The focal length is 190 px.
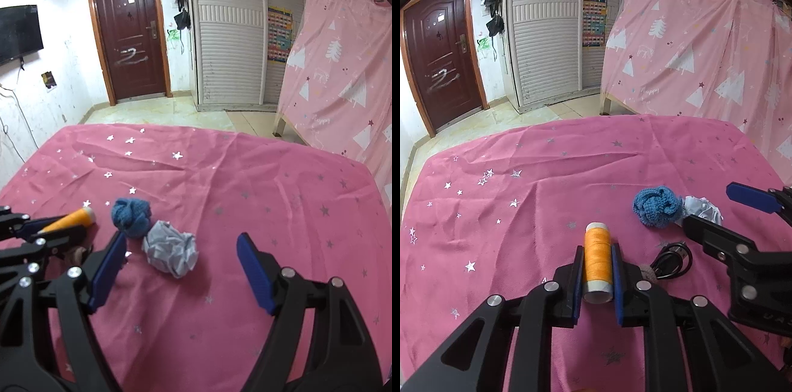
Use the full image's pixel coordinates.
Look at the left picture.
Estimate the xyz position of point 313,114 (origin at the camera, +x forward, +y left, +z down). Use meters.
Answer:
(1.015, -0.832, -0.557)

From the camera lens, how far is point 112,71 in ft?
6.335

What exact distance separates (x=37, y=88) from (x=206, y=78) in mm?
1706

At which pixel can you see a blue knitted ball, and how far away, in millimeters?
(131, 217), 127 millimeters

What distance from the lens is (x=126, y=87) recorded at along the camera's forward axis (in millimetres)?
2150

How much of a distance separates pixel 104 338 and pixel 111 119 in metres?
2.321

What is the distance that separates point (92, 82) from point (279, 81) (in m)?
2.462

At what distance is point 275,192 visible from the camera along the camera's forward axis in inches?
7.00

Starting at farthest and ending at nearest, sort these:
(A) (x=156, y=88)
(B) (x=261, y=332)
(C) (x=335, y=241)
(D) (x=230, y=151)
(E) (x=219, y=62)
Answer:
(A) (x=156, y=88) > (E) (x=219, y=62) > (D) (x=230, y=151) > (C) (x=335, y=241) > (B) (x=261, y=332)

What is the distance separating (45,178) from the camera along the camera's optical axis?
0.198m

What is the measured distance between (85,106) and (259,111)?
229.3 cm

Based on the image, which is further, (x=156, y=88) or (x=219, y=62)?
(x=156, y=88)

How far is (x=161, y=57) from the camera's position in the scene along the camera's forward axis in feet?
6.217

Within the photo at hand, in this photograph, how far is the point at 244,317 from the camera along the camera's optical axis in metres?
0.105

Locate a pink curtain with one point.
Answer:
(359, 75)

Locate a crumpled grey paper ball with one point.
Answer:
[170,252]

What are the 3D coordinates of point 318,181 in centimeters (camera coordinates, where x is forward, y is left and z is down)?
(18.6, -14.6, -1.6)

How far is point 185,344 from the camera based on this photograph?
0.306ft

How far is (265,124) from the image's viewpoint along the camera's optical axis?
1765mm

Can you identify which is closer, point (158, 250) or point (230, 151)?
point (158, 250)
